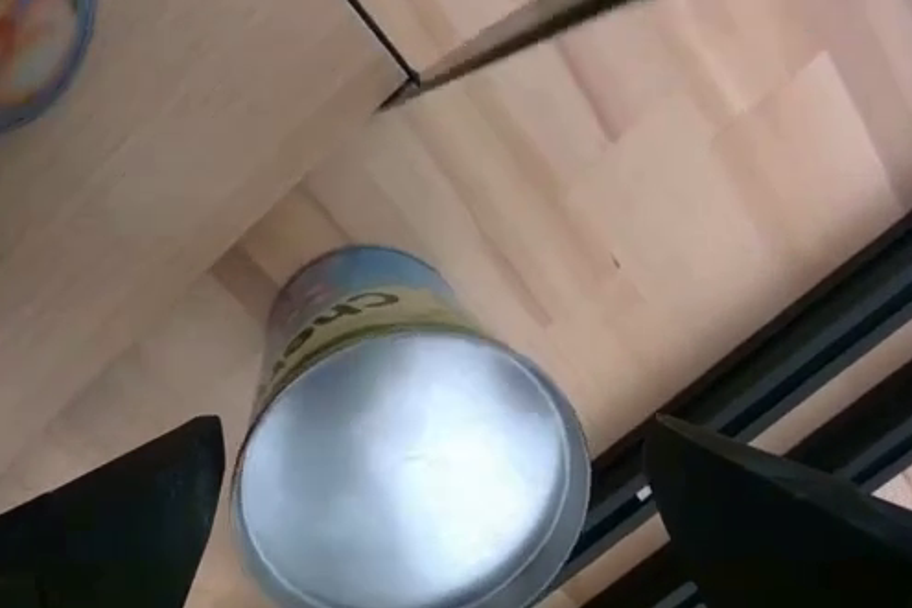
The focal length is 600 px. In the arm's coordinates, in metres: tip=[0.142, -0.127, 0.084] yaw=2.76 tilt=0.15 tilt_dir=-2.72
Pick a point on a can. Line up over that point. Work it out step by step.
Can: pixel (413, 468)
Spot straight below the gripper: (444, 436)
Error right in the picture ≈ -0.005 m
Error up in the picture ≈ -0.006 m
Picture right, in the arm's axes = (cos(yaw), sin(yaw)) = (cos(2.76), sin(2.76)) = (-0.928, 0.372)
Picture up, in the arm's axes = (-sin(yaw), cos(yaw)) = (-0.372, -0.928)
Move = error right · picture right + error up · picture up = -0.005 · (-0.928, 0.372) + (-0.006) · (-0.372, -0.928) = (0.007, 0.004) m
New position = tip + move = (0.142, -0.127) + (0.007, 0.004) = (0.149, -0.123) m
Length of the move = √(0.007² + 0.004²) = 0.008 m
Lined up to begin with (within 0.02 m)? 0.008 < 0.02, so yes
